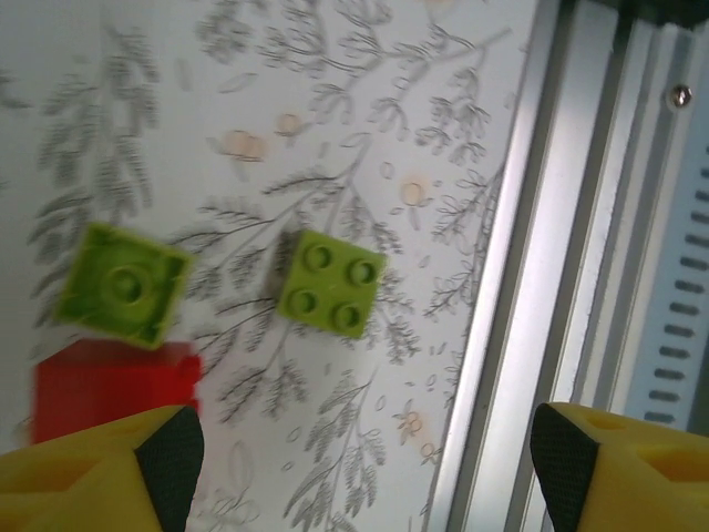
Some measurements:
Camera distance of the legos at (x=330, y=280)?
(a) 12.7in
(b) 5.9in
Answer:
b
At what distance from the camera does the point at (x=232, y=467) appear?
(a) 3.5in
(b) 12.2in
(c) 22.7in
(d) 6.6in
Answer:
d
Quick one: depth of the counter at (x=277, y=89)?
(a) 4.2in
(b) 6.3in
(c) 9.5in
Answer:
b
